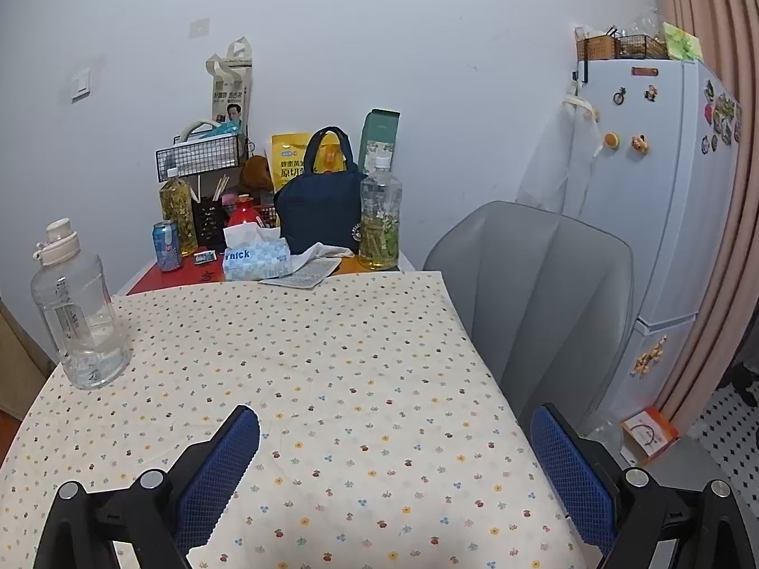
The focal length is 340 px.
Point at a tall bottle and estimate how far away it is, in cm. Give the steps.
Pixel: (379, 190)
Edge pixels: (361, 211), (399, 212)
Size in the image = sqrt((399 - 361)^2 + (212 - 211)^2) = 38 px
Real size: about 7.8 cm
Depth = focal length * real size / size in the image = 340 * 7.8 / 38 = 69.8 cm
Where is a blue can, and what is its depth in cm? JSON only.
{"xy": [165, 237], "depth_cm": 64.7}
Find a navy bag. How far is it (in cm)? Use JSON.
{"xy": [317, 207], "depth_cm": 72.2}
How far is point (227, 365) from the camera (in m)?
0.42
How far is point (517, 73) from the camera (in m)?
0.94
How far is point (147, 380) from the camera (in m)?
0.38
